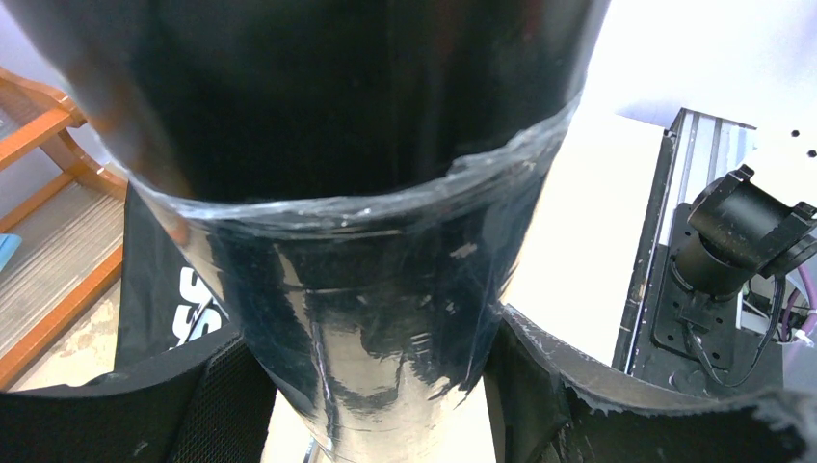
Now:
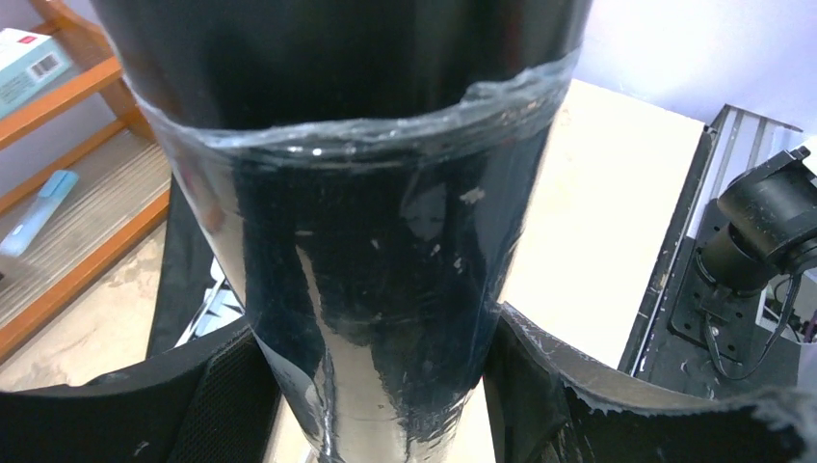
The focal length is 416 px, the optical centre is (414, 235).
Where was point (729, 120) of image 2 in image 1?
[687, 122]
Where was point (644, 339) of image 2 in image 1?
[629, 354]
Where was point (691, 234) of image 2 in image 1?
[663, 241]
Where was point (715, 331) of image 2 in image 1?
[698, 339]
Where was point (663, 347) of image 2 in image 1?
[649, 362]
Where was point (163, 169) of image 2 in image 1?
[116, 222]
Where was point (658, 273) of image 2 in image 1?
[636, 283]
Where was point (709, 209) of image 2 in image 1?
[678, 214]
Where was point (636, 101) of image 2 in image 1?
[596, 111]
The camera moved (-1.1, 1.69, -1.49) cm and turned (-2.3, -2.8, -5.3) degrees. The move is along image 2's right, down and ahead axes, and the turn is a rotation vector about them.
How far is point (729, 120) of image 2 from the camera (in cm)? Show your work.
Same point in image 1: (687, 122)
Lens distortion: small
With the camera's turn undone = (687, 122) rotated by (2.3, 2.8, 5.3) degrees = (731, 128)
Shift in y = 128 − 120 = 8 px, too small to triangulate
Estimated depth ≈ 58.8 cm
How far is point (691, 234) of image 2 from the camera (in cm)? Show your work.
Same point in image 1: (663, 241)
Lens distortion: small
With the camera's turn undone = (663, 241) rotated by (2.3, 2.8, 5.3) degrees = (690, 249)
Shift in y = 249 − 234 = 15 px
Pixels from centre = 249 − 235 = 14 px
Depth = (focal length × move down − pixels from centre × move ahead) ÷ shift = (416 × 1.69 − 14 × (-1.49)) ÷ 15 = (703.04 − (-20.86)) ÷ 15 = 723.9 ÷ 15 = 48.3 cm
